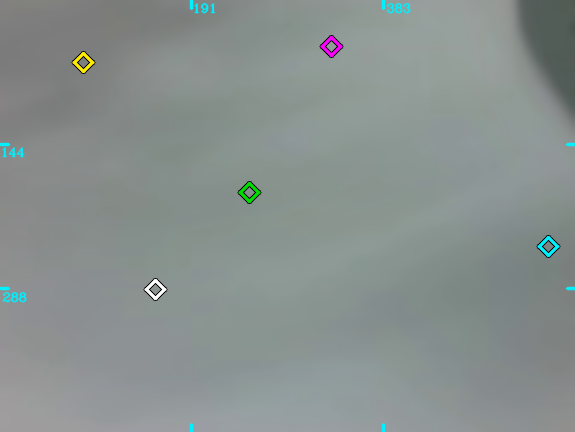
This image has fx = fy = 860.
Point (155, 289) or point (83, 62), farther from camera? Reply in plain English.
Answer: Point (83, 62), I'd say.
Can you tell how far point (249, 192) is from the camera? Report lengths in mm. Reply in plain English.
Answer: Around 294 mm.
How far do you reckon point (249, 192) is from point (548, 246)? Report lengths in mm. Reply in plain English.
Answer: Around 99 mm.
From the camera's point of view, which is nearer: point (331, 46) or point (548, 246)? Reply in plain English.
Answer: Point (548, 246) is closer.
